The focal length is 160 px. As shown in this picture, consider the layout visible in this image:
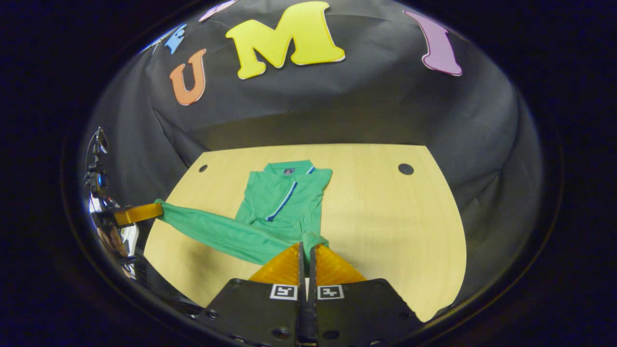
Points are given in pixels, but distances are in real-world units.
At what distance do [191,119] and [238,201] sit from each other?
0.56 m

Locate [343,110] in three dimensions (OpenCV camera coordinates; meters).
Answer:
(0.107, -0.235, 0.429)

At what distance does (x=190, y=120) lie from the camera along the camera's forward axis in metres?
0.55

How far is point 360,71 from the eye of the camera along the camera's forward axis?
0.30 m

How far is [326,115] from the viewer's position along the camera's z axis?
457 mm

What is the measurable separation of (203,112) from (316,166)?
0.57 meters

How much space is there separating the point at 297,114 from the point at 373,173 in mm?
325

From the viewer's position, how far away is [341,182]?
0.44m

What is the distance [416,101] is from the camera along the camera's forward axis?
33.0 cm

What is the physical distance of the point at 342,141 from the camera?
0.56m

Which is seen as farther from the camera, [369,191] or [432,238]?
[369,191]

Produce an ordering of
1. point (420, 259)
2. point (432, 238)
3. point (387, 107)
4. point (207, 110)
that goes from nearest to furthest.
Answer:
point (420, 259) < point (432, 238) < point (387, 107) < point (207, 110)

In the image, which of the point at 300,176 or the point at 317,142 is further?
the point at 317,142

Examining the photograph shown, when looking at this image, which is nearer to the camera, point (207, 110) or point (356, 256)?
point (356, 256)

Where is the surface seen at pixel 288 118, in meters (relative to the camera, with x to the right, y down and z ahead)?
(-0.071, -0.230, 0.489)

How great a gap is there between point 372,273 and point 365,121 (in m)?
0.49

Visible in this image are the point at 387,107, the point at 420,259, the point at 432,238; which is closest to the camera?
the point at 420,259

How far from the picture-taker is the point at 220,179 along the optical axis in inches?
21.29

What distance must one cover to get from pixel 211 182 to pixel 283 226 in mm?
393

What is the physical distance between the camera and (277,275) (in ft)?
0.26

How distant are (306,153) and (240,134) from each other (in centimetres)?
30.4

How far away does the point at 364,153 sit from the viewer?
523 millimetres

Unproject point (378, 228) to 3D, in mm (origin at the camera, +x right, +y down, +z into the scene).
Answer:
(161, 134, 317)
